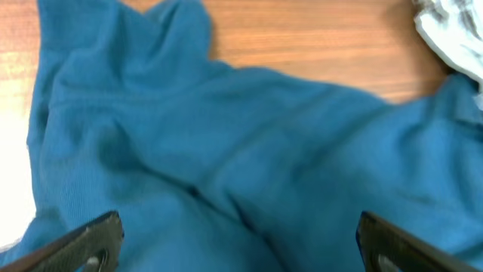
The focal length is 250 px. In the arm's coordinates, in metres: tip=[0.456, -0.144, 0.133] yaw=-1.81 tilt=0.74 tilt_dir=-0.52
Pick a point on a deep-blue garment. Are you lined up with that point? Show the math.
Deep-blue garment: at (240, 159)
Where the gripper would land, going straight down: (205, 208)
Offset right in the image ≈ 0.034 m
Offset up in the image ≈ 0.047 m
Image right, in the arm's axes = (cos(yaw), sin(yaw)) = (cos(-1.81), sin(-1.81)) = (-0.237, -0.972)
Image up, in the arm's axes = (-sin(yaw), cos(yaw)) = (0.972, -0.237)
Move = offset right · image right + offset up · image up = 0.034 · (-0.237, -0.972) + 0.047 · (0.972, -0.237) = (0.038, -0.044) m
Target = tip + move = (0.456, -0.144) + (0.038, -0.044) = (0.494, -0.188) m
Length of the move = √(0.038² + (-0.044)²) = 0.058 m
Lined up (within 0.02 m)? 0.058 ≥ 0.02, so no
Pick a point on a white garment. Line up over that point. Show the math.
White garment: at (448, 20)
Where the gripper would land, going straight down: (205, 208)
Offset right in the image ≈ 0.297 m
Offset up in the image ≈ 0.232 m
Image right, in the arm's axes = (cos(yaw), sin(yaw)) = (cos(-1.81), sin(-1.81)) = (-0.237, -0.972)
Image up, in the arm's axes = (-sin(yaw), cos(yaw)) = (0.972, -0.237)
Move = offset right · image right + offset up · image up = 0.297 · (-0.237, -0.972) + 0.232 · (0.972, -0.237) = (0.155, -0.344) m
Target = tip + move = (0.456, -0.144) + (0.155, -0.344) = (0.611, -0.488) m
Length of the move = √(0.155² + (-0.344)²) = 0.377 m
Already lined up (within 0.02 m)? 0.377 ≥ 0.02, so no
